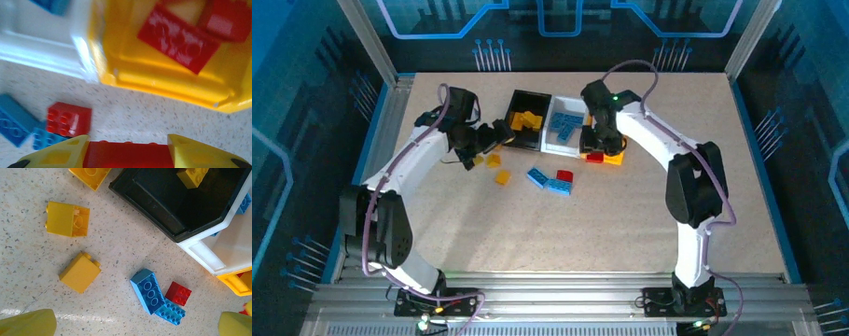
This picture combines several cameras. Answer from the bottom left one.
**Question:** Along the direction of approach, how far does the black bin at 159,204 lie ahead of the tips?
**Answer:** 12.6 centimetres

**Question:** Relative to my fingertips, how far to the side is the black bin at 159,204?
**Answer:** 2.5 centimetres right

